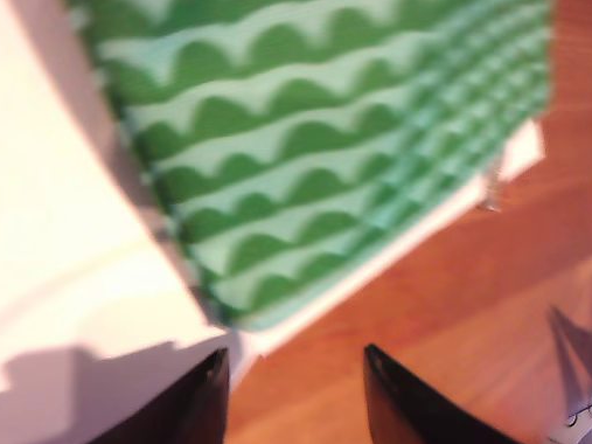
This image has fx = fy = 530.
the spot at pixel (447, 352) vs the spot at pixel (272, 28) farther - the spot at pixel (447, 352)
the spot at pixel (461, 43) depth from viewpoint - 17.8 centimetres
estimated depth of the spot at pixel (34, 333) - 12.1 centimetres
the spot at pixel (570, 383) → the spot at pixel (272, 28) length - 28.7 centimetres
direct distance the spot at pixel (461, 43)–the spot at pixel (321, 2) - 6.7 centimetres
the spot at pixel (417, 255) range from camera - 22.0 centimetres
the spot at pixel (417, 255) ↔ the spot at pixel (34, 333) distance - 14.9 centimetres
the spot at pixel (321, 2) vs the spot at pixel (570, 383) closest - the spot at pixel (321, 2)
